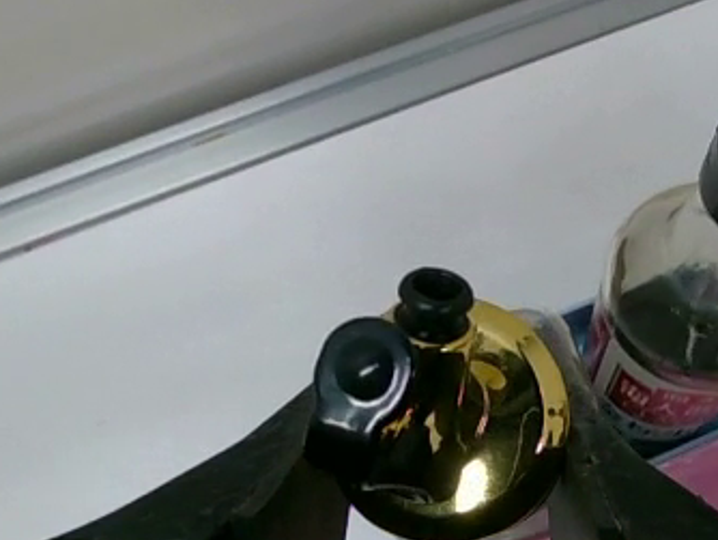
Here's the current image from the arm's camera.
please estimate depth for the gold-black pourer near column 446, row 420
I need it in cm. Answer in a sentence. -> The gold-black pourer near column 446, row 420 appears at a camera distance of 12 cm.
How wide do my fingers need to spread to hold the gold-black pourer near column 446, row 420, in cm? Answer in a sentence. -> The gold-black pourer near column 446, row 420 is approximately 4 cm in width.
